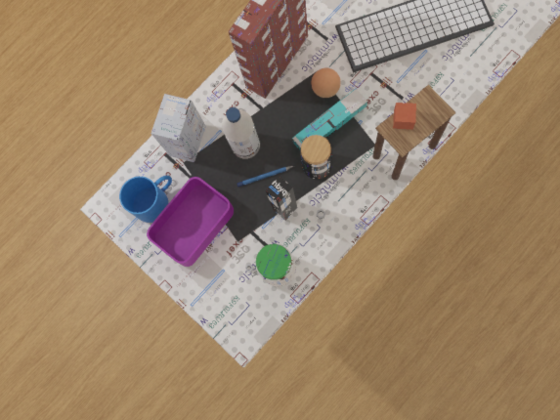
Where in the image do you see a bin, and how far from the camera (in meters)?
[190,222], 1.465 meters

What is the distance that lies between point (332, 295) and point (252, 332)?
979 mm

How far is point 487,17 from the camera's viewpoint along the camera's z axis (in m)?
1.50

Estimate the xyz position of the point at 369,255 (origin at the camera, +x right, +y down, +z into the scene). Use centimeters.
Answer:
(33.9, 17.1, 236.7)

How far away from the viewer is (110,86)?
2.60 m

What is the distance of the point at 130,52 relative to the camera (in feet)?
8.64

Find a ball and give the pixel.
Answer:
(325, 82)

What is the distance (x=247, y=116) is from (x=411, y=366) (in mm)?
1315

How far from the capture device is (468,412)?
2.22m

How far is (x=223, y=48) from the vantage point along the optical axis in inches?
102.45

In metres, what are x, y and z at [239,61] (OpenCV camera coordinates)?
(-0.088, -0.329, 1.379)

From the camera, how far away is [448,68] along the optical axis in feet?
4.92

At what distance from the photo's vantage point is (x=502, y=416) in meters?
2.21

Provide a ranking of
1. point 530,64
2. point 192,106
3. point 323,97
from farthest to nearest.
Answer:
point 530,64
point 323,97
point 192,106

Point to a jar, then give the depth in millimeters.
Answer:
(276, 265), 1303 millimeters

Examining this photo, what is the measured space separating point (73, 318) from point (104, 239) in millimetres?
322

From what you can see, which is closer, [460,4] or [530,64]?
[460,4]

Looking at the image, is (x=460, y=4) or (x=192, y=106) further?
(x=460, y=4)

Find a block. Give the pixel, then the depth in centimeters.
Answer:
(405, 115), 122.9 centimeters

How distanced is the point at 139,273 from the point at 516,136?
1.55 metres

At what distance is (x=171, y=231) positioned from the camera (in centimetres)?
146.4
